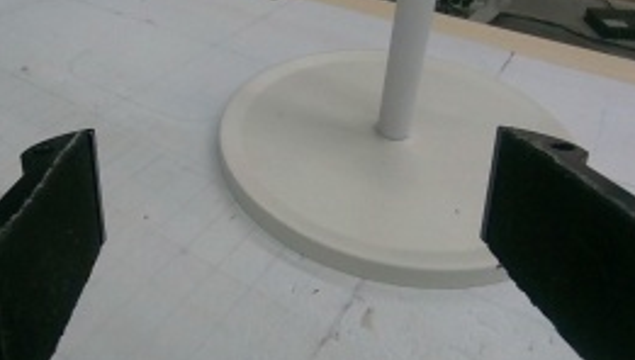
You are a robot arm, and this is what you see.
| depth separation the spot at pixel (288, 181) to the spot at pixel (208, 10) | 0.186 m |
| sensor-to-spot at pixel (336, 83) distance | 0.359 m |
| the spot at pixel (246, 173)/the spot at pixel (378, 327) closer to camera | The spot at pixel (378, 327) |
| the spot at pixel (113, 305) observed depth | 0.222 m |
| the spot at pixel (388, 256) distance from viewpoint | 0.248 m |
